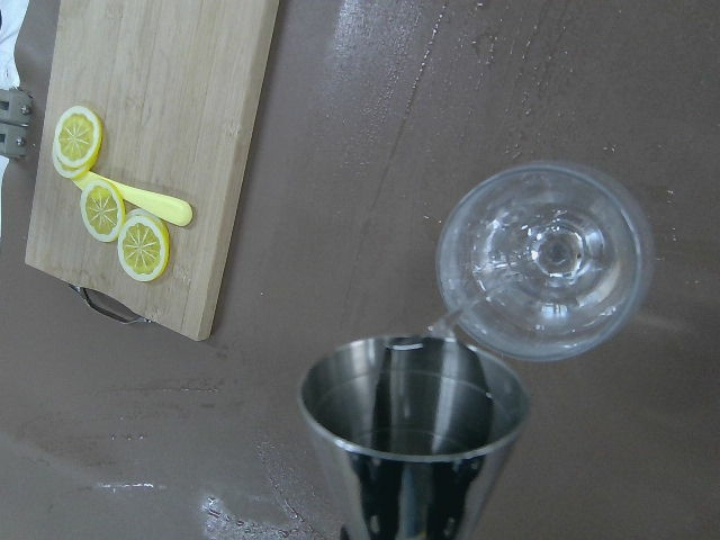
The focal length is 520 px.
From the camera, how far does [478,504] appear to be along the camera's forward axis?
163 mm

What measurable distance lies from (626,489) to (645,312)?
0.384ft

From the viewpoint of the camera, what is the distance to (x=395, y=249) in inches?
15.46

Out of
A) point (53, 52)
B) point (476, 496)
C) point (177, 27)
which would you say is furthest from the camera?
point (53, 52)

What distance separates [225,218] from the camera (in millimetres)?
440

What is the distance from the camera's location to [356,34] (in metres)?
0.39

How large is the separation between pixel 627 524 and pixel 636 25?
31.6cm

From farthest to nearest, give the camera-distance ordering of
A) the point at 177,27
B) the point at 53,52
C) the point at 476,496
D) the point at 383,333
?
1. the point at 53,52
2. the point at 177,27
3. the point at 383,333
4. the point at 476,496

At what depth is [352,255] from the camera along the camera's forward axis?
0.41m

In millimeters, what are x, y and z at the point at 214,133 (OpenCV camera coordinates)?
(-121, -116, 433)

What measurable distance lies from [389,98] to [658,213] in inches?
7.74

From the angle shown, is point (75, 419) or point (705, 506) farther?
point (75, 419)

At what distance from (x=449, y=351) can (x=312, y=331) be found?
0.817 feet

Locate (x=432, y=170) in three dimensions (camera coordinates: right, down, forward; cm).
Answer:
(5.2, -7.4, 37.6)

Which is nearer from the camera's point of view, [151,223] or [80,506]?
[151,223]

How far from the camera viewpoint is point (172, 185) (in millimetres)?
454

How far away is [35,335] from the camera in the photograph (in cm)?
57.3

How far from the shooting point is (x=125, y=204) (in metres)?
0.47

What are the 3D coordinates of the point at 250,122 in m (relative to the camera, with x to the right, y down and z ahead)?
(-0.090, -0.124, 0.429)

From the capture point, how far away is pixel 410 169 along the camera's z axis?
15.07 inches

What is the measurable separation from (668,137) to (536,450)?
219 millimetres

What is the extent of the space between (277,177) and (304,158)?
29 millimetres

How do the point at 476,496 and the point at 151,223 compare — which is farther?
the point at 151,223
